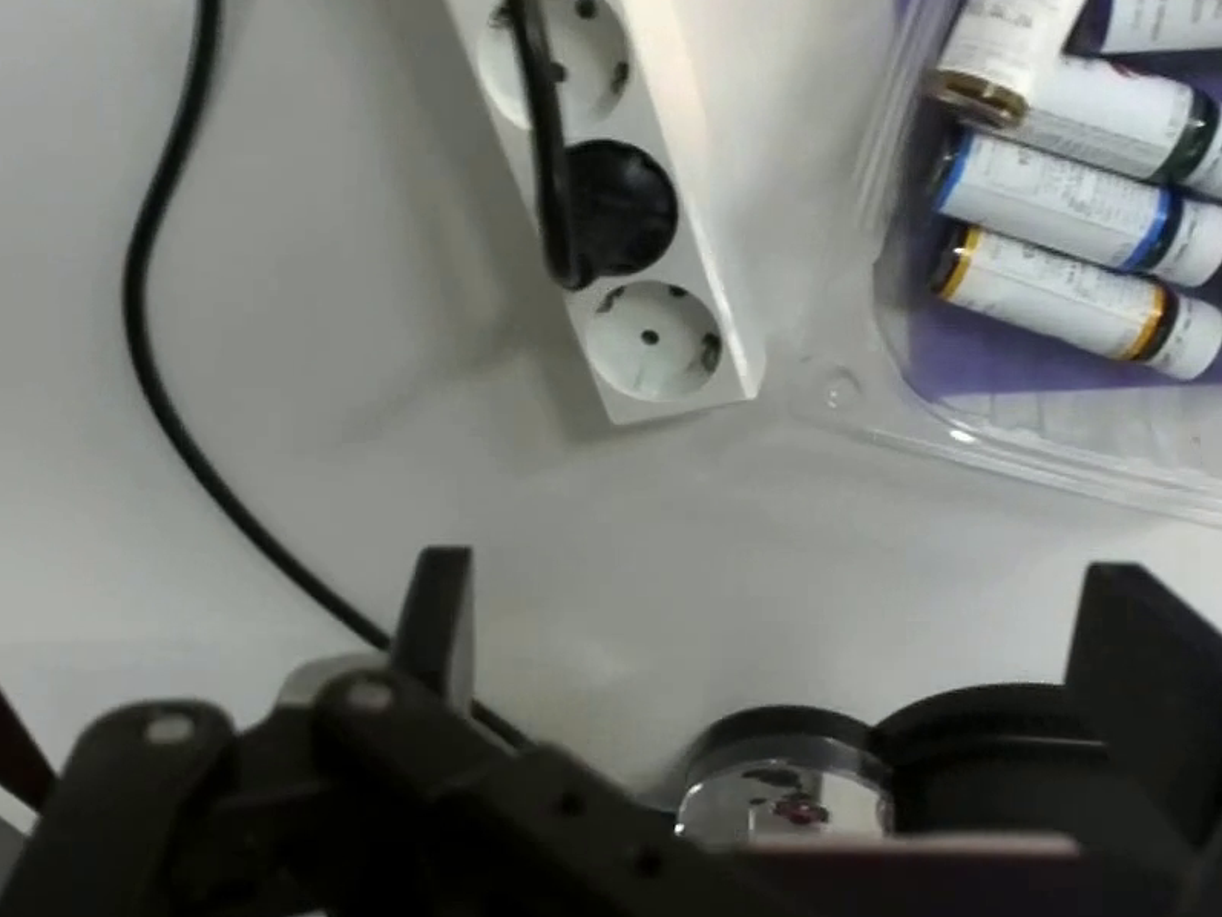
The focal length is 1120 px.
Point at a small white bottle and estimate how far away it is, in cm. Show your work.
Pixel: (1063, 292)
Opposite edges: (943, 264), (1220, 347)
Apparent span = √((1220 − 943)² + (347 − 264)²) = 289 px
True span ≈ 7.7 cm
Depth = focal length × true span ÷ apparent span = 1120 × 7.7 ÷ 289 = 29.8 cm
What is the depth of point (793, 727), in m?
0.445
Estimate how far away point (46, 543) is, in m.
0.503
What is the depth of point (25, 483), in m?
0.483
